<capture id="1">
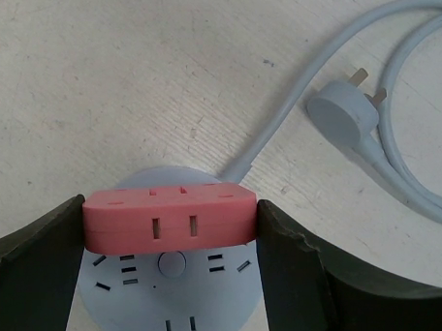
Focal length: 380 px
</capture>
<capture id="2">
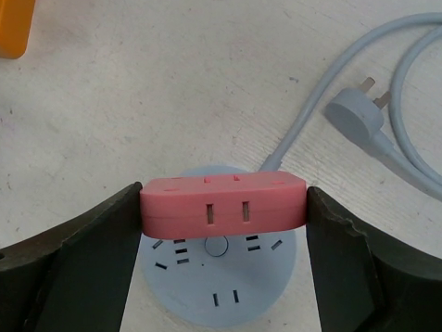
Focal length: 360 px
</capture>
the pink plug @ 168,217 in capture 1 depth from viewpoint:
13 centimeters.
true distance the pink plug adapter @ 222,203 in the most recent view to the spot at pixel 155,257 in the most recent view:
12 centimeters.
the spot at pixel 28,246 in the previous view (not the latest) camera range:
9 centimeters.
